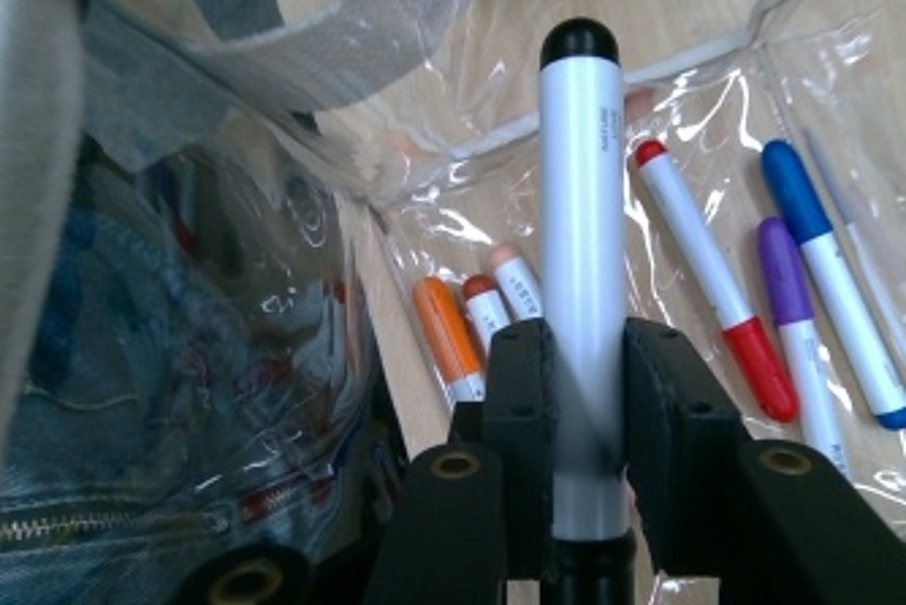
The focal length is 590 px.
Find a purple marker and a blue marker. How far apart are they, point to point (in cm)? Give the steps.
Purple marker: at (790, 307), depth ≈ 24.9 cm
Blue marker: at (788, 180), depth ≈ 25.4 cm
Difference in the image plane ≈ 5.5 cm
Depth difference = 25.4 - 24.9 = 0.5 cm
Total distance = √(difference in the image plane² + depth difference²) = √(5.5² + 0.5²) = 5.5 cm
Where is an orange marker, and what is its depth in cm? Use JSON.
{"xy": [443, 326], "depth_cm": 25.6}
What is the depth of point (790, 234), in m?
0.26
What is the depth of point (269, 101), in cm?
11.7
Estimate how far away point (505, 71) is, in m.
0.28
